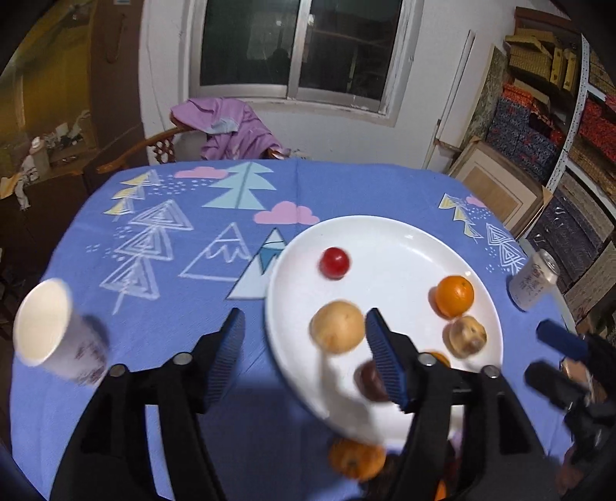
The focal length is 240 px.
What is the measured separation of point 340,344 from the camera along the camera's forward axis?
0.573ft

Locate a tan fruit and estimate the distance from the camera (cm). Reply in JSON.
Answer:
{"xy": [338, 326], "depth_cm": 17.6}

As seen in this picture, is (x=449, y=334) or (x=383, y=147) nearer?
(x=449, y=334)

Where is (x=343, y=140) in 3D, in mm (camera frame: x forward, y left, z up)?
(1180, -211, 619)

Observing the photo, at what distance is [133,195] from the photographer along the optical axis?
1.015 ft

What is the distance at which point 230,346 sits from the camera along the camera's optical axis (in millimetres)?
94

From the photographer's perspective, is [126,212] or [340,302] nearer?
[340,302]

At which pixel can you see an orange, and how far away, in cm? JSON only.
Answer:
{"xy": [454, 296], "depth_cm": 20.8}

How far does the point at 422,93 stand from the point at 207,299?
1422 millimetres

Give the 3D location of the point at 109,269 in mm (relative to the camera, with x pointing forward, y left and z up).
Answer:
(214, 236, -19)

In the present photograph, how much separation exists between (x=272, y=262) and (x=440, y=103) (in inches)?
56.03

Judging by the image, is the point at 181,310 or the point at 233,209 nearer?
the point at 181,310

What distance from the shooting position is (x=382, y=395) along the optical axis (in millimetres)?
149

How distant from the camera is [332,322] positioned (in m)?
0.18

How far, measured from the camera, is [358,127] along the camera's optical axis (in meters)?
1.13

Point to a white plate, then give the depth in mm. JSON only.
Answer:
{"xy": [393, 239], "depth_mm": 286}

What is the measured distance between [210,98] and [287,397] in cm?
102.1

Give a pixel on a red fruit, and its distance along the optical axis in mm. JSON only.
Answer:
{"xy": [334, 263], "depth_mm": 228}

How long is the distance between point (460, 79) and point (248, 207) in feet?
4.74

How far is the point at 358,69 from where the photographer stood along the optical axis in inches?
39.00

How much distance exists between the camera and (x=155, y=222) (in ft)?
0.91
